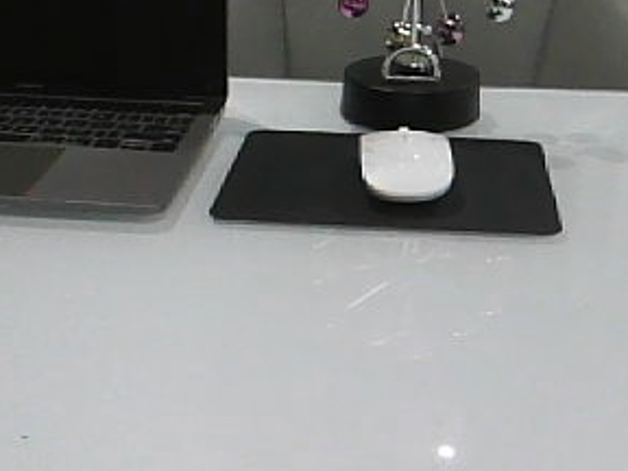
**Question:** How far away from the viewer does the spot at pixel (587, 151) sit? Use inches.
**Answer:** 29.7

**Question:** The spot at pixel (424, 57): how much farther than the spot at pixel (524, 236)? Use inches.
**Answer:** 6.8

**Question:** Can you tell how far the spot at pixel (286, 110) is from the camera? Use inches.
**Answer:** 32.7

